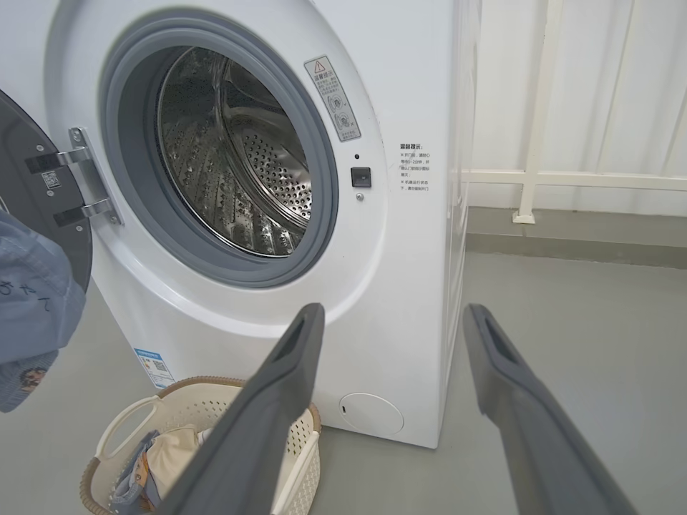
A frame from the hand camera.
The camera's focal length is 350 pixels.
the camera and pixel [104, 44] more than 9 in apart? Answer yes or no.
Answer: yes
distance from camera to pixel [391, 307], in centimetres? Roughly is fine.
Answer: 42 cm
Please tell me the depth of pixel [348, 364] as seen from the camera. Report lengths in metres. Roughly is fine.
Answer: 0.49 m
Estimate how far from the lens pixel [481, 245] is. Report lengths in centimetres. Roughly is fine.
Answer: 109 cm
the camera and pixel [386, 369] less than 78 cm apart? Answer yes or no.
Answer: yes
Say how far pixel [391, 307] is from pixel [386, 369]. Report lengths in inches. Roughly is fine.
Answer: 4 in
